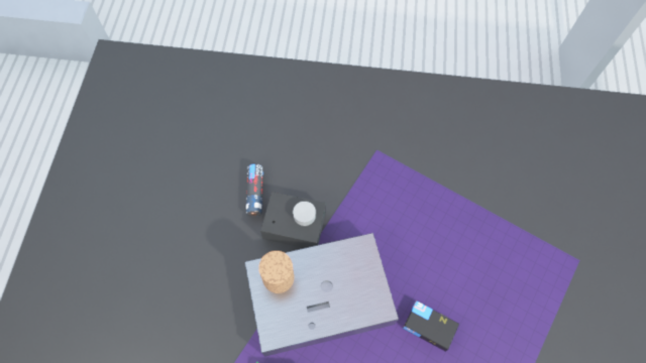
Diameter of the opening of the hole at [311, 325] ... 9 millimeters
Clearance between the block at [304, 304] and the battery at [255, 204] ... 71 millimeters
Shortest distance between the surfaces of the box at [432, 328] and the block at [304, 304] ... 11 millimeters
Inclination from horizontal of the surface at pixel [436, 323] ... 0°
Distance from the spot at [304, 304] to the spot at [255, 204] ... 155 millimeters
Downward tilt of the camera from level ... 65°
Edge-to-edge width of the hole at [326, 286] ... 15 millimeters
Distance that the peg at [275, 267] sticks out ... 45 millimeters
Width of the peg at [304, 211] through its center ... 29 millimeters
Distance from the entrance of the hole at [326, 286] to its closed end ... 7 millimeters
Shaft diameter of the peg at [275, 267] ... 39 millimeters
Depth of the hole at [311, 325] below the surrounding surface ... 8 millimeters
